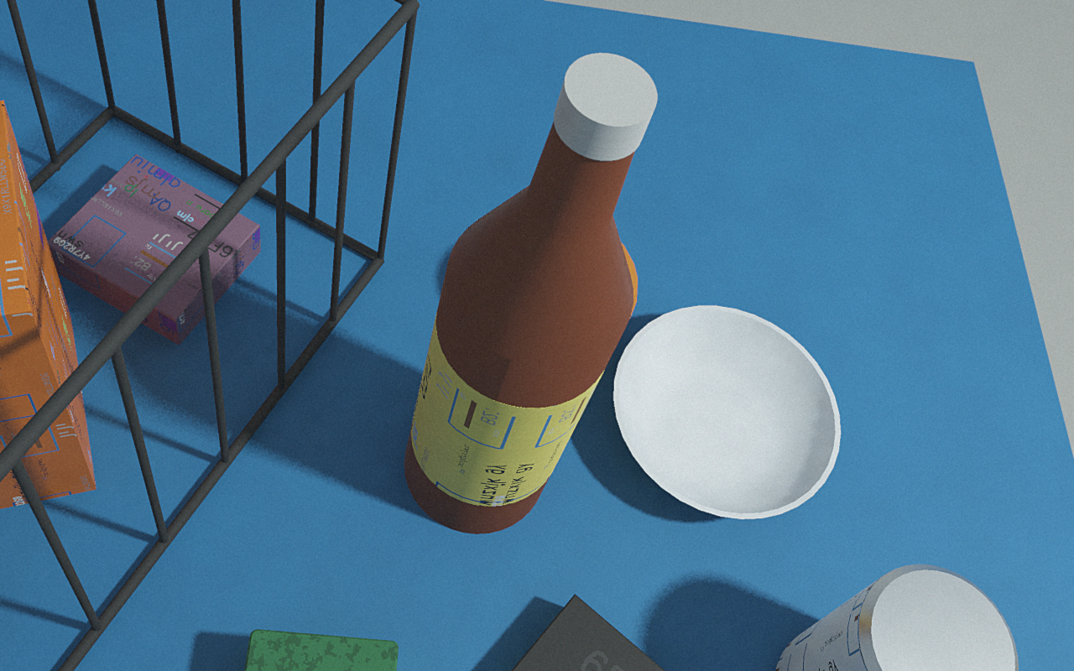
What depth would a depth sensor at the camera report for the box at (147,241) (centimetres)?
61.7 cm.
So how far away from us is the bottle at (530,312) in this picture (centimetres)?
42.7 cm.
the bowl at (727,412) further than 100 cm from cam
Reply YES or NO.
NO.
